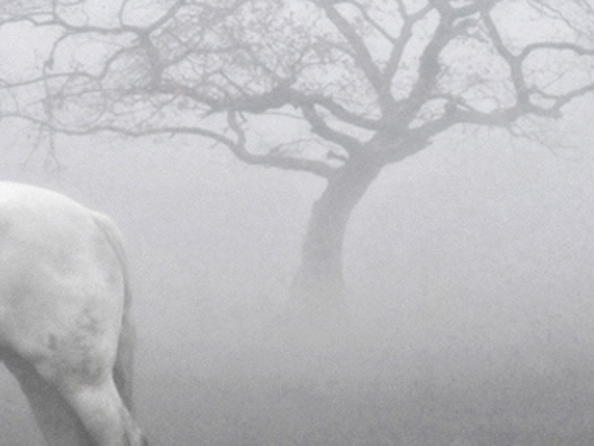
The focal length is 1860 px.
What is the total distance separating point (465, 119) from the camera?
2515 centimetres

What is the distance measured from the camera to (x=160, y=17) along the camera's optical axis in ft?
81.3

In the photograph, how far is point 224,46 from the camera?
80.0ft

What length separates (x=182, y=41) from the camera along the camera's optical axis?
2436cm

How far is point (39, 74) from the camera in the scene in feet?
80.7

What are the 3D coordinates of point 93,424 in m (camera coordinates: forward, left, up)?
(8.85, 0.97, -0.96)

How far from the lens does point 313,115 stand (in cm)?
2513

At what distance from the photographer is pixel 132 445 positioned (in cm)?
890

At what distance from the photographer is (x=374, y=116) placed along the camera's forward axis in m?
27.9

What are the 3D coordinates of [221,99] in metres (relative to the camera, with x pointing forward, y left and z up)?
(24.49, 1.00, 1.63)

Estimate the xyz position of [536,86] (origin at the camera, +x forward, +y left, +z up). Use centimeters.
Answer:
(2505, -319, 181)

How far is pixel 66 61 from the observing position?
27.9m
